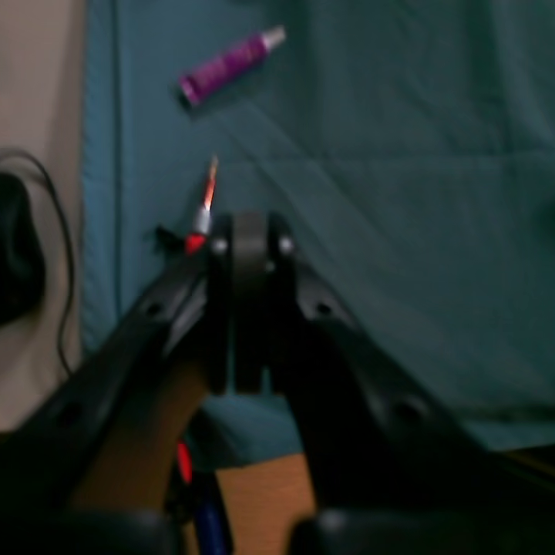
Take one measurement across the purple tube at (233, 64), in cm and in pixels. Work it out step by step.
Actual size: about 9.2 cm
Endpoints: (180, 97), (284, 33)
Size in pixels = sqrt((284 - 180)^2 + (97 - 33)^2) = 122 px
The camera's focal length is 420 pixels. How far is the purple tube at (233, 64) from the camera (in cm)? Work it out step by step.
Distance = focal length * actual size / size in pixels = 420 * 9.2 / 122 = 31.7 cm
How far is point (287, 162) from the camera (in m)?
0.300
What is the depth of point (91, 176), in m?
0.292
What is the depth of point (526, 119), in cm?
29.7
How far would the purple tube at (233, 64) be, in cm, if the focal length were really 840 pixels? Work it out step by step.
Distance = focal length * actual size / size in pixels = 840 * 9.2 / 122 = 63.3 cm
